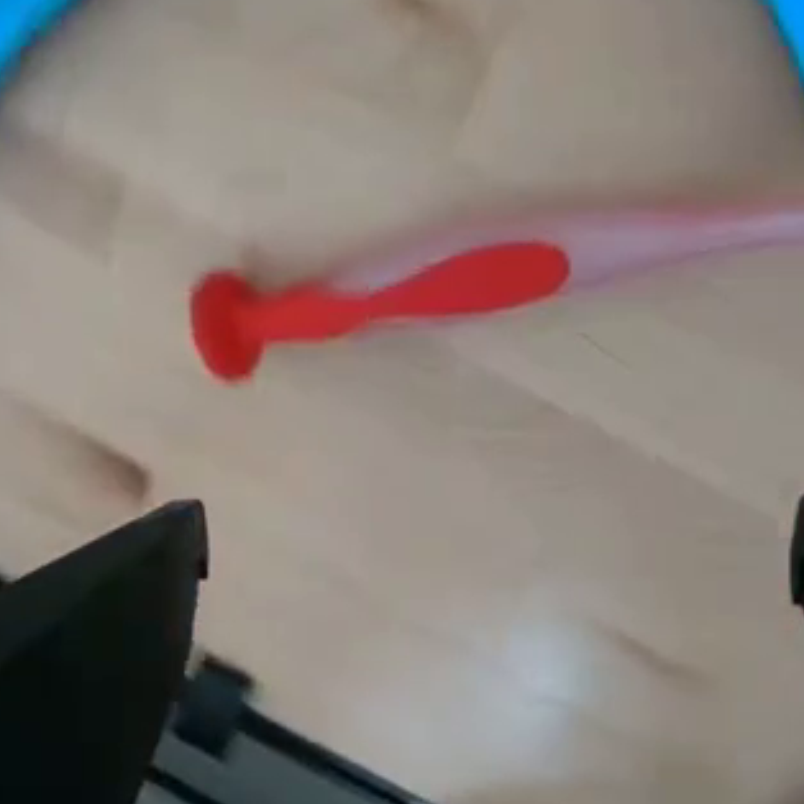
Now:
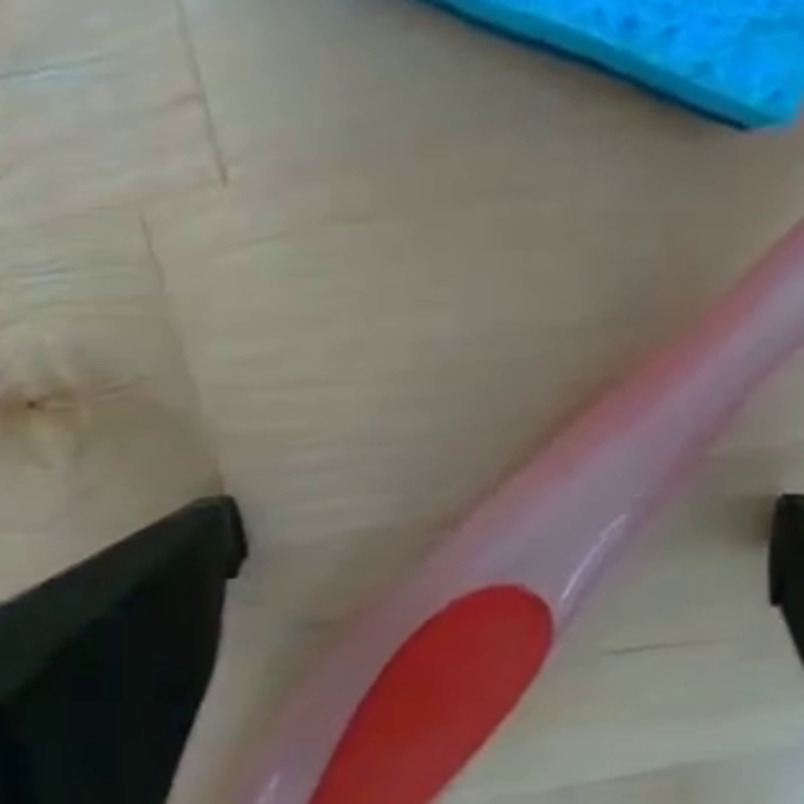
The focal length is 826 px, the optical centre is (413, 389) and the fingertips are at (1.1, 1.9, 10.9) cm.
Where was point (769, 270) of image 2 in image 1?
[793, 205]
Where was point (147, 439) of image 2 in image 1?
[458, 58]
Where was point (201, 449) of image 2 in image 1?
[479, 84]
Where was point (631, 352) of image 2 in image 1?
[704, 192]
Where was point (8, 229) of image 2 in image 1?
out of view
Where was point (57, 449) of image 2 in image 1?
[411, 31]
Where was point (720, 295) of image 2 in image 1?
[769, 197]
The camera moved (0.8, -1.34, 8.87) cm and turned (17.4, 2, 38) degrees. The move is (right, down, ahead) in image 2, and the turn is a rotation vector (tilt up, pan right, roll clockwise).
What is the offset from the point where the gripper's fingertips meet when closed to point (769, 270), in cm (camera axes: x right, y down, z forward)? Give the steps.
Same point in image 1: (793, 205)
Lens distortion: small
Without the rotation = (793, 205) rotated by (-17.4, -2, -38) degrees = (637, 271)
Parallax in x = 637 − 769 = -132 px
Pixels from centre = 637 − 413 = 224 px
Depth = (focal length × move right − pixels from centre × move ahead) / parallax = (826 × 0.8 − 224 × 8.87) / (-132) = (660.8 − 1986.88) / (-132) = -1326.08 / (-132) = 10.0 cm
Right of the camera = (x − centre x) × depth / focal length = (769 − 413) × 10.0 / 826 = 4.3 cm
Down from the camera = (y − centre y) × depth / focal length = (270 − 389) × 10.0 / 826 = -1.4 cm
Offset = (right, down, depth) − fingertips = (4.3, -1.4, 10.0) − (1.1, 1.9, 10.9) = (3.2, -3.3, -0.9) cm
Is that point where the fingertips would close? no
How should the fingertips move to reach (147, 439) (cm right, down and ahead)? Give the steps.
Same point in image 1: (458, 58)
Lens distortion: small
Without the rotation = (458, 58) rotated by (-17.4, -2, -38) degrees = (307, 356)
Parallax in x = 307 − 147 = 160 px
Pixels from centre = 307 − 413 = -106 px
Depth = (focal length × move right − pixels from centre × move ahead) / parallax = (826 × 0.8 − (-106) × 8.87) / 160 = (660.8 − (-940.22)) / 160 = 1601.02 / 160 = 10.0 cm
Right of the camera = (x − centre x) × depth / focal length = (147 − 413) × 10.0 / 826 = -3.2 cm
Down from the camera = (y − centre y) × depth / focal length = (439 − 389) × 10.0 / 826 = 0.6 cm
Offset = (right, down, depth) − fingertips = (-3.2, 0.6, 10.0) − (1.1, 1.9, 10.9) = (-4.3, -1.3, -0.9) cm
Is that point where the fingertips would close? maybe
